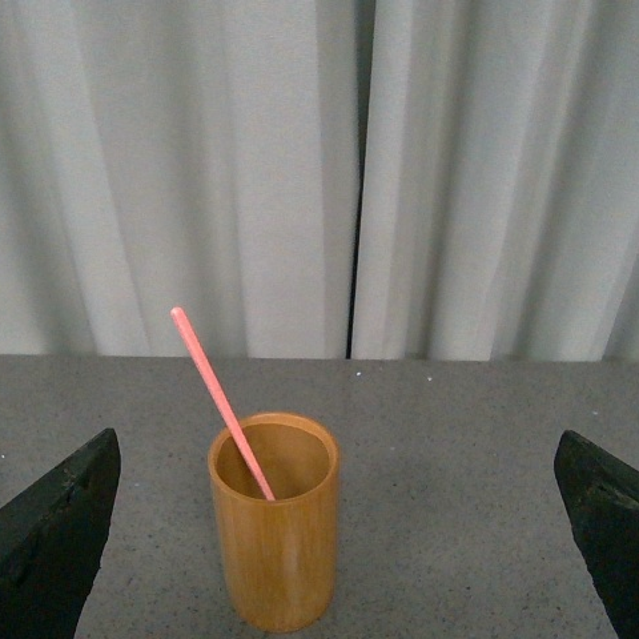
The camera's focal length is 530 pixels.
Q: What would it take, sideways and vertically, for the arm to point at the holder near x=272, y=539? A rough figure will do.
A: 16mm left and 187mm down
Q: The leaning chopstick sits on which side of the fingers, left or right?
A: left
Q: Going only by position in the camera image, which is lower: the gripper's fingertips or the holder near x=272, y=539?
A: the holder near x=272, y=539
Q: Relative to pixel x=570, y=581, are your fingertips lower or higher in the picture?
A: higher
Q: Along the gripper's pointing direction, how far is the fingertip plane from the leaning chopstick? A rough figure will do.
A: 189mm
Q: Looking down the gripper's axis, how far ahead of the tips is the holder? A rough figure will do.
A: 125mm
